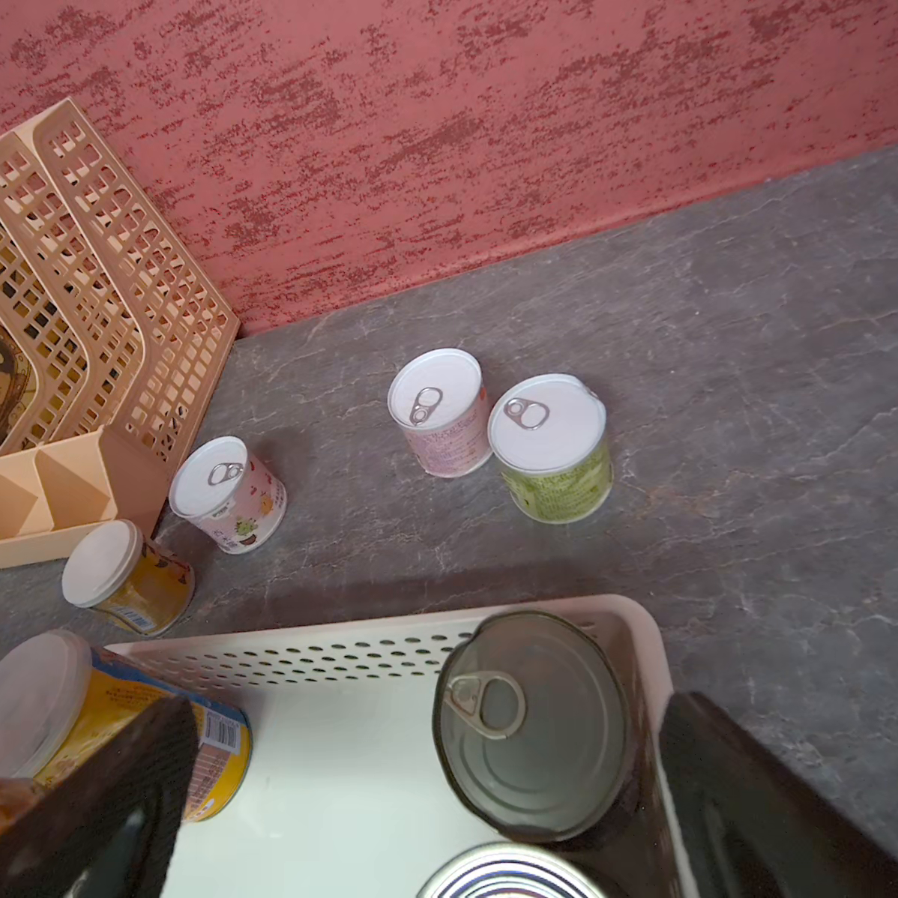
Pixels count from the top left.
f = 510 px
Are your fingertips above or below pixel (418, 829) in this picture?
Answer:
The fingertips appear above pixel (418, 829) in the picture.
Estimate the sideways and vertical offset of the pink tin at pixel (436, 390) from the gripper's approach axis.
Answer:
The in-plane displacement from the gripper axis to the pink tin at pixel (436, 390) amounts to 1.0cm right and 5.2cm down.
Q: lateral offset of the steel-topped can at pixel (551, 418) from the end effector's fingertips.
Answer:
Taken left-right from the claw, the steel-topped can at pixel (551, 418) is located 8.3cm right.
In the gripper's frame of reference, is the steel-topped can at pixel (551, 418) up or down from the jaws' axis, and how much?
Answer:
The up/down offset of the steel-topped can at pixel (551, 418) from the tool axis, in the gripper frame, is 4.8cm down.
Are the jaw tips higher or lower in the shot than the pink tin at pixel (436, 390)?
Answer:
In the shot, the jaw tips appear lower than the pink tin at pixel (436, 390).
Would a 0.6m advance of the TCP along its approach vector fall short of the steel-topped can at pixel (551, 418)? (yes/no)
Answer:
no
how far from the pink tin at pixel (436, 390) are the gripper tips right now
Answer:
The gap from the gripper tips to the pink tin at pixel (436, 390) is around 30.2cm.
